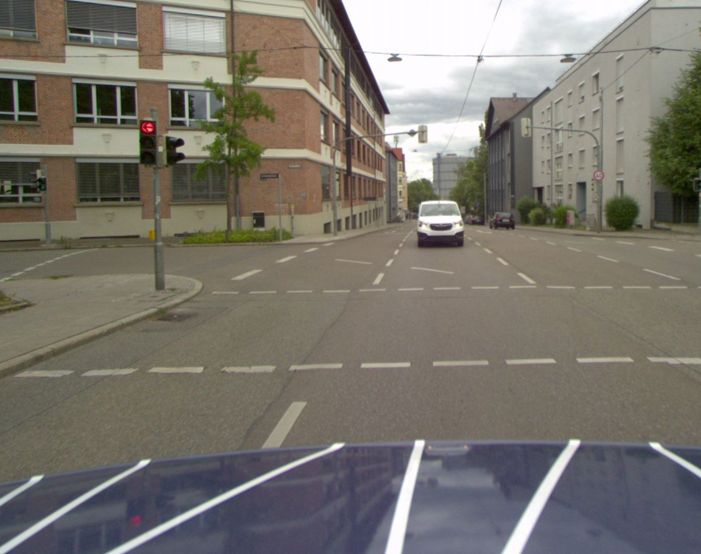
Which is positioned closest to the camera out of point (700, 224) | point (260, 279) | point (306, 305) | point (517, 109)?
point (306, 305)

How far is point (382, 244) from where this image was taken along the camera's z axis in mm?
20195

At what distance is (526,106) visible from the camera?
58543 millimetres

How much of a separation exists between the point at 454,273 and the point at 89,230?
1907cm

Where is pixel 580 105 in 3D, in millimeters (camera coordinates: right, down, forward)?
(19373, -14178, 34427)

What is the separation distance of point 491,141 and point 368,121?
28.7 meters

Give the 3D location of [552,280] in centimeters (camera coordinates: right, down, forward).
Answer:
(454, 9, 975)

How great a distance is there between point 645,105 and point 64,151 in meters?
30.4

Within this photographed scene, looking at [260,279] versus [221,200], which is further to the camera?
[221,200]

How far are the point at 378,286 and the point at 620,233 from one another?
63.8 ft

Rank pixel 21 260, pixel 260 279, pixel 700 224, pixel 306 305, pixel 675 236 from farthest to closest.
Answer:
pixel 700 224
pixel 675 236
pixel 21 260
pixel 260 279
pixel 306 305

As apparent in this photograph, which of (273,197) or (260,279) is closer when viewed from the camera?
(260,279)

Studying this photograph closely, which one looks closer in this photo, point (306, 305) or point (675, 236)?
point (306, 305)

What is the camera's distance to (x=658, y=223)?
77.3 feet

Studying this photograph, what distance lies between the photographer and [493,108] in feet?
207

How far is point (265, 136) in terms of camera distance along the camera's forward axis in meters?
24.0

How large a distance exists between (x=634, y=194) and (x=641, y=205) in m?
1.15

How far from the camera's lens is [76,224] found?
23.2 m

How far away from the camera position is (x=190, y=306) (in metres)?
8.84

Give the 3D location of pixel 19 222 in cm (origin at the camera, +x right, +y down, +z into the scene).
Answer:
(-1438, -261, 2281)

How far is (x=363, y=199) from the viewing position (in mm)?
45769

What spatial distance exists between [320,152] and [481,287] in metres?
20.5

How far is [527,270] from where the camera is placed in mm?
11184
